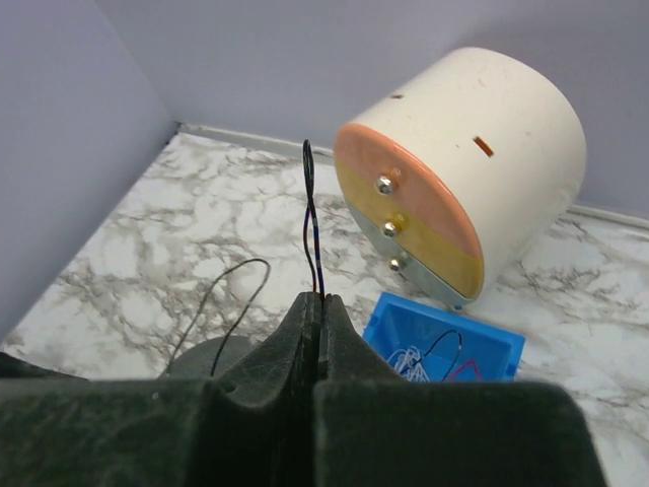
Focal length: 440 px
* **farther from viewpoint the point at x=630, y=205 vs the point at x=70, y=258:** the point at x=70, y=258
* **the point at x=363, y=459 range from camera:** 3.0 cm
* **spatial distance the point at x=449, y=358 to the point at x=630, y=205:** 32.6 cm
